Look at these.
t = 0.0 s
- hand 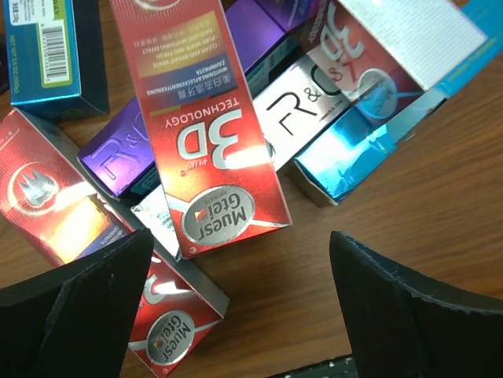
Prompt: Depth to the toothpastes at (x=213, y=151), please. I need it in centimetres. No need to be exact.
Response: About 15 cm.

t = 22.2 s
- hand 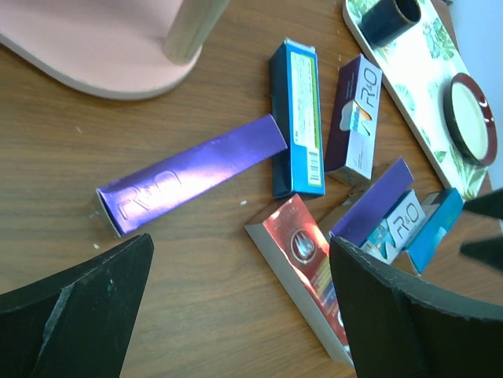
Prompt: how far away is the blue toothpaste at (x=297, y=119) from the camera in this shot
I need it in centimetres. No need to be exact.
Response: It's 35 cm away.

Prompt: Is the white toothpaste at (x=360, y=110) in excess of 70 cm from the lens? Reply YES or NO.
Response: NO

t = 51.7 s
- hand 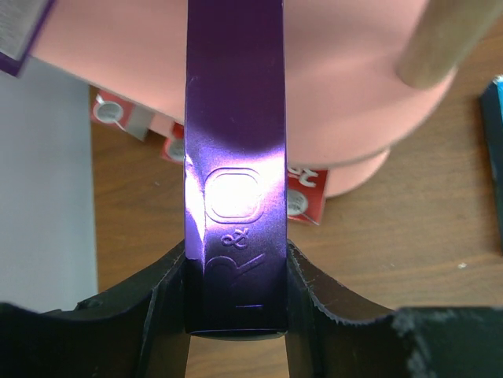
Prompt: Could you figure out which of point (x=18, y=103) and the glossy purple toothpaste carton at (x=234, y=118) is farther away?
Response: My answer is point (x=18, y=103).

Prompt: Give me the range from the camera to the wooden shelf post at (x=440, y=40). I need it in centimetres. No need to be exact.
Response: About 15 cm from the camera.

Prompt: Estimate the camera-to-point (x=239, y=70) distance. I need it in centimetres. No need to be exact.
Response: Roughly 12 cm.

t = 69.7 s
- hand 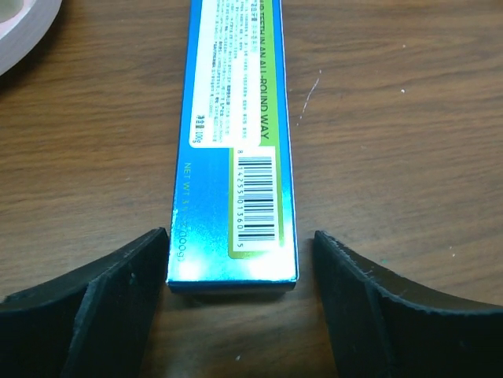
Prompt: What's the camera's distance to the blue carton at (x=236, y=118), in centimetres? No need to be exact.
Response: It's roughly 13 cm from the lens.

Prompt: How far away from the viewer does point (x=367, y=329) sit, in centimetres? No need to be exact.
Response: Around 8 cm.

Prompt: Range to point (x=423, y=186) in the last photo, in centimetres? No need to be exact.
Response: The camera is 16 cm from point (x=423, y=186) in the last photo.

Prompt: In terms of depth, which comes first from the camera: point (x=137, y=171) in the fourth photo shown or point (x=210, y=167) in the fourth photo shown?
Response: Point (x=210, y=167) in the fourth photo shown, I think.

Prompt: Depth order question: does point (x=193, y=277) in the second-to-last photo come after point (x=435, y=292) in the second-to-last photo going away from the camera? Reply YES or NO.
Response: NO

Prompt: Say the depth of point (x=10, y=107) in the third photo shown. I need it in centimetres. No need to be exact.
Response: I'd estimate 37 cm.

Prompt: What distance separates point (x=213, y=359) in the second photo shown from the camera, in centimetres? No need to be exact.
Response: Roughly 29 cm from the viewpoint.

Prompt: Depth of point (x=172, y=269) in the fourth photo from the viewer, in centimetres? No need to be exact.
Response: Estimated at 11 cm.

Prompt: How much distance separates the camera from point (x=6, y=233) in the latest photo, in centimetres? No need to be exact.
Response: It's roughly 15 cm from the lens.

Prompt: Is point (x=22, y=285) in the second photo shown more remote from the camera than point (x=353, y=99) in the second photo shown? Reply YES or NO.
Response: NO

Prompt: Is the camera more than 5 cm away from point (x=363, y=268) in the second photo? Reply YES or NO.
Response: YES

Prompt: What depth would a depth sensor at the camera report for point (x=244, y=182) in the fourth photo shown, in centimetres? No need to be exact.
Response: Depth: 12 cm.

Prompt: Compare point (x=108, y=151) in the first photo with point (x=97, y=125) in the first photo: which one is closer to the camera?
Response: Point (x=108, y=151) in the first photo, by the look of it.

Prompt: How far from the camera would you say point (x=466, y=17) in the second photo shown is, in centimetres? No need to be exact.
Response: Depth: 77 cm.

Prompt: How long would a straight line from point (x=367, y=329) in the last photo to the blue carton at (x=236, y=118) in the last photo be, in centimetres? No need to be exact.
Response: Roughly 9 cm in a straight line.

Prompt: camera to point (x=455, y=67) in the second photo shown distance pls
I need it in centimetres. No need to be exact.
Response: Roughly 69 cm.

